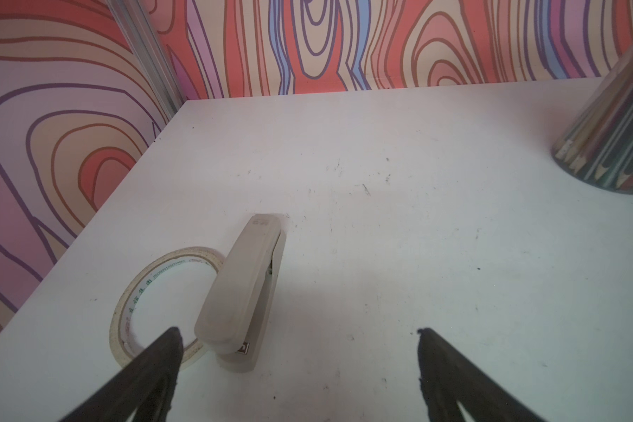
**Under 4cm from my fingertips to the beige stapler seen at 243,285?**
Nope.

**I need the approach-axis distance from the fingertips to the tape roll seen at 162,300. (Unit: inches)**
3.2in.

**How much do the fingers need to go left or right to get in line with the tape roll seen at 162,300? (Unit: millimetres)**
112mm to the left.

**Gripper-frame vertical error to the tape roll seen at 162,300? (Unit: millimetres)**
66mm down.

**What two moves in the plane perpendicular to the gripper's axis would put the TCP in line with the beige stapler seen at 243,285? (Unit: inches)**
1.4in to the left, then 1.1in down.

